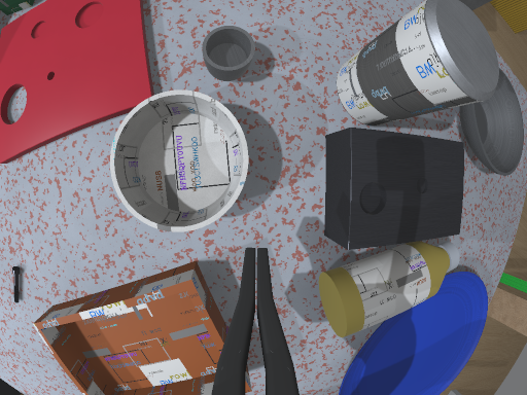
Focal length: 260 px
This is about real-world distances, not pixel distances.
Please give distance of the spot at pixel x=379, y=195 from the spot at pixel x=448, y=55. 114 mm.
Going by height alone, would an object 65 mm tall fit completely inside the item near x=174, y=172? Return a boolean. False
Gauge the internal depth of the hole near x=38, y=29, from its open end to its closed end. 4 mm.
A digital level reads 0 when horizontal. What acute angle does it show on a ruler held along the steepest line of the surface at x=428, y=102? 90 degrees.
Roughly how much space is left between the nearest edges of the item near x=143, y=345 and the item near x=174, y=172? 35 mm.
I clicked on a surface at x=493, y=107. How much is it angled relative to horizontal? 44 degrees.
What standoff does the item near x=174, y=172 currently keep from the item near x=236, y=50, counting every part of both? 25 mm.
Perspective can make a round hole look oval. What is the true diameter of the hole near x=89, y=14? 30 mm.
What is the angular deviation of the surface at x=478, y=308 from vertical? 66 degrees.
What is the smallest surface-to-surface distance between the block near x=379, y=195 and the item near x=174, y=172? 69 mm.
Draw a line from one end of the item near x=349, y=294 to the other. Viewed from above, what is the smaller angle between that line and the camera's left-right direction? 12 degrees.
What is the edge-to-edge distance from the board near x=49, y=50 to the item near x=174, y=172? 12 mm.
